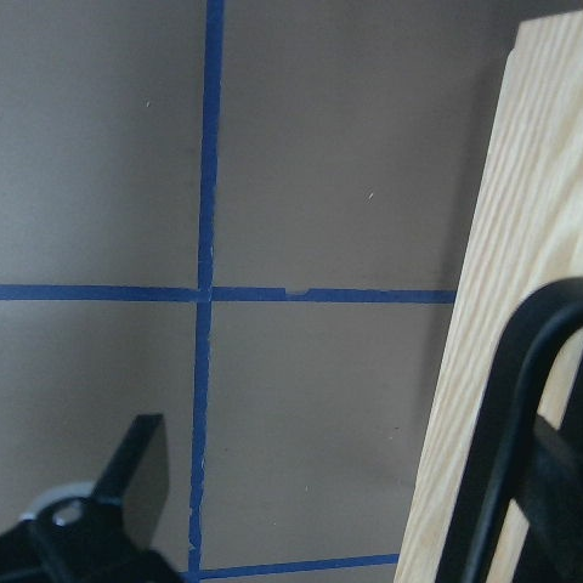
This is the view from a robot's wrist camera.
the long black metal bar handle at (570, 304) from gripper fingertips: 7 centimetres
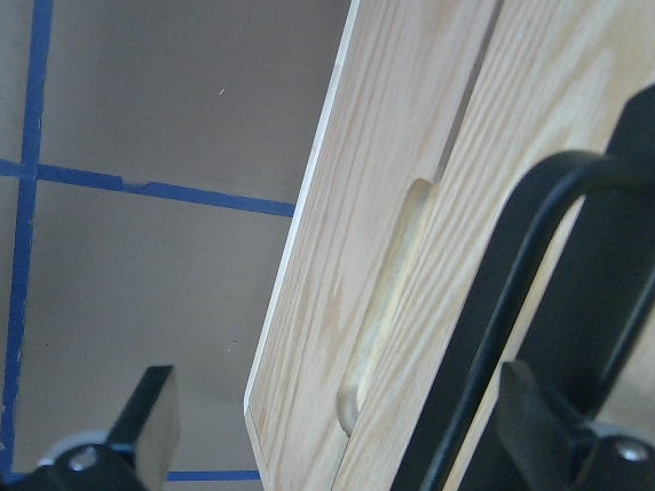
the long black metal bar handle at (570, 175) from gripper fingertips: 8 centimetres
